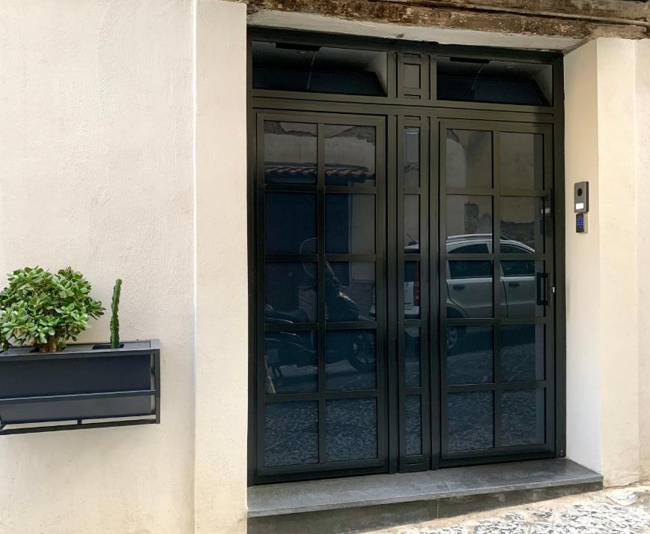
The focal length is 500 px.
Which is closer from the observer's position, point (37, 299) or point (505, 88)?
point (37, 299)

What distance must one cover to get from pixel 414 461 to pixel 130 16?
2.97 meters

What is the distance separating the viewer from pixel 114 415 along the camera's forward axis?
7.66 feet

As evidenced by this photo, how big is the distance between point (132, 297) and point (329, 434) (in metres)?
1.40

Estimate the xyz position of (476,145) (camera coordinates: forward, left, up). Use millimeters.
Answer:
(3258, -980, 781)

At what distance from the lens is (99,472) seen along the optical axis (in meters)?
2.52

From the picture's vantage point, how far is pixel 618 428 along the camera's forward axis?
3.11 m

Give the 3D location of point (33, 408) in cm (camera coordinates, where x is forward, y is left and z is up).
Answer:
(224, 130, -63)

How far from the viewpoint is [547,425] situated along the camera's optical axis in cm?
333

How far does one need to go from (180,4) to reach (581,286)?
2.88m

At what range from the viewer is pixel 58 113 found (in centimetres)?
252

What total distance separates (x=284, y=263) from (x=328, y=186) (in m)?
0.53

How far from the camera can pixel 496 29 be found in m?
3.02

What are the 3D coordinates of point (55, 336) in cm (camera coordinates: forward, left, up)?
(227, 121, -31)

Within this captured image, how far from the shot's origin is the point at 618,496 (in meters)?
3.01

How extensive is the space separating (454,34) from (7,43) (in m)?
2.42

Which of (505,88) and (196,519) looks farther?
(505,88)

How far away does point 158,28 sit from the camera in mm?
2606

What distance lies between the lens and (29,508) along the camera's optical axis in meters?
2.46

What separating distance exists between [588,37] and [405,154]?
4.44ft
